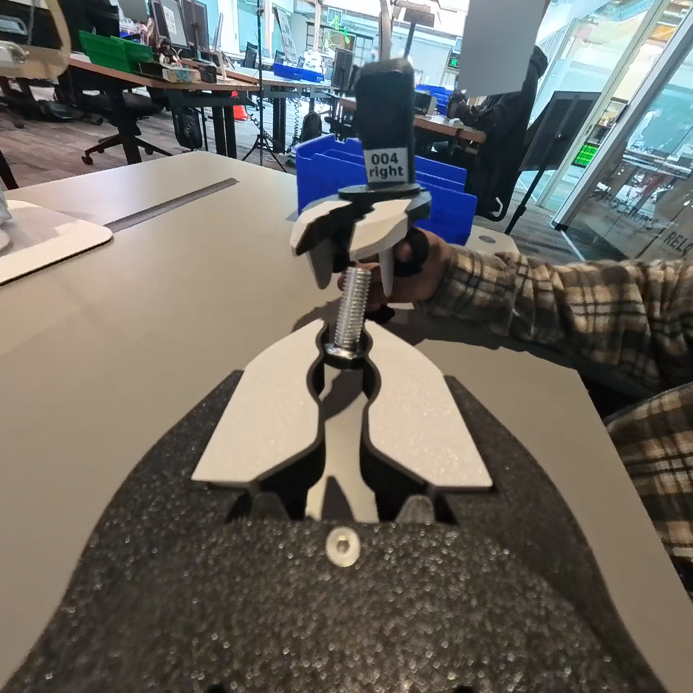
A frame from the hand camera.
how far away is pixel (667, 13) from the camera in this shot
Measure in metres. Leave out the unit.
3.049
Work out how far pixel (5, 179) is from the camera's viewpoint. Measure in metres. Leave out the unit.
0.910
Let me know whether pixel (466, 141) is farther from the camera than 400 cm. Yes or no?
no
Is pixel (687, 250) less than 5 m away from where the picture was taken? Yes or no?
yes
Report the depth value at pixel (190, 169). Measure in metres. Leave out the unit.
0.591
